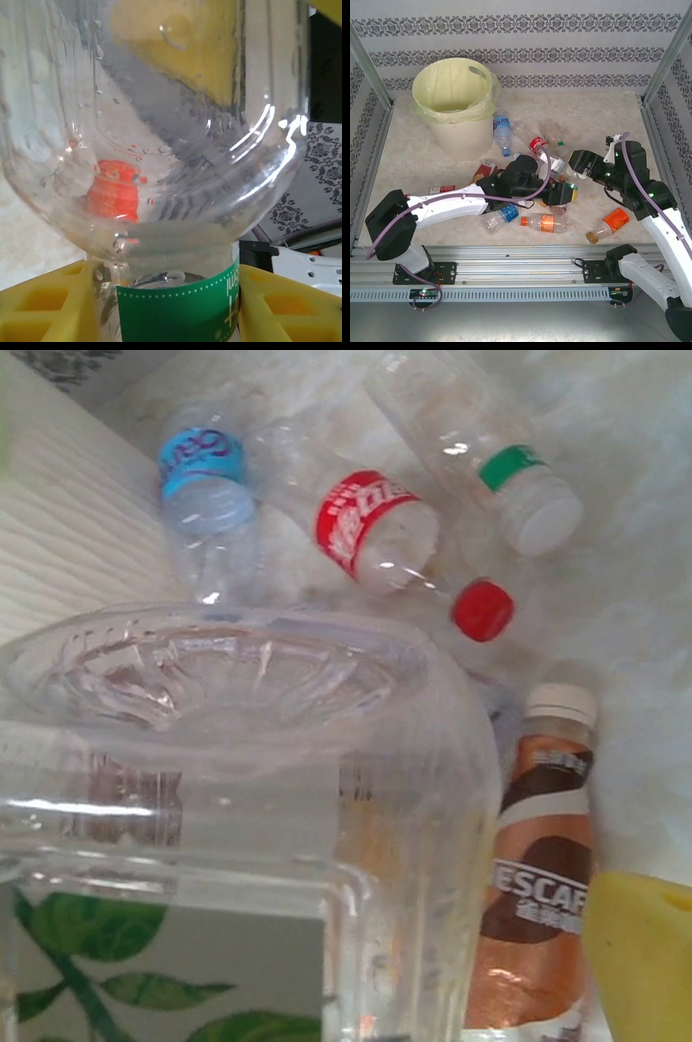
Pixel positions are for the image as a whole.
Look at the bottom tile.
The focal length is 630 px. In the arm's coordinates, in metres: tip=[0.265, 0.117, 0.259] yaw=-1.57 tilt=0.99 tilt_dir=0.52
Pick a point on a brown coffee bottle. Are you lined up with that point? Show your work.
Brown coffee bottle: pixel (541, 902)
Where the gripper would land if lowered vertically: (636, 899)
Offset right in the picture ~ -0.026 m
Offset up in the picture ~ -0.001 m
Picture right, in the arm's axes = (cos(yaw), sin(yaw)) = (cos(-1.57), sin(-1.57)) = (0.001, -1.000)
Picture up, in the arm's axes = (-sin(yaw), cos(yaw)) = (1.000, 0.001)
Move = offset right * picture right + offset up * picture up = -0.026 * (0.001, -1.000) + (-0.001) * (1.000, 0.001) = (-0.001, 0.026) m
Goal = tip + move = (0.265, 0.117) + (-0.001, 0.026) = (0.264, 0.143) m
Distance to move = sqrt((-0.001)**2 + 0.026**2) = 0.026 m
Lined up (within 0.02 m)? 0.026 >= 0.02, so no
